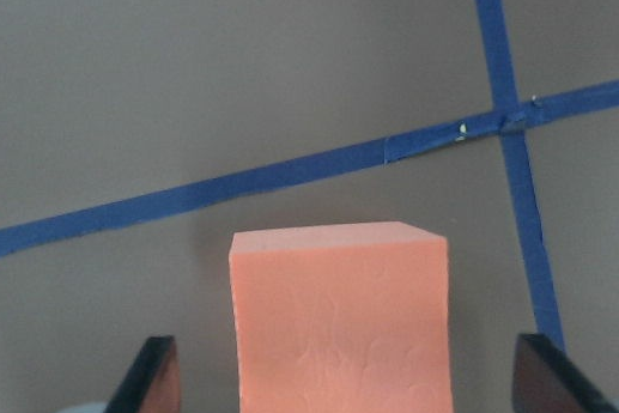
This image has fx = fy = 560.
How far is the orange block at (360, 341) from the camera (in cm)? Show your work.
Actual size ≈ 5.9 cm
Opposite edges: (237, 349), (446, 337)
Size in the image = √((446 − 237)² + (349 − 337)²) = 209 px
Distance = focal length × actual size ÷ size in the image = 560 × 5.9 ÷ 209 = 15.8 cm
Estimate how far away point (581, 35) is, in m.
0.216
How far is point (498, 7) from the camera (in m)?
0.213
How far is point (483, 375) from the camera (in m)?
0.223
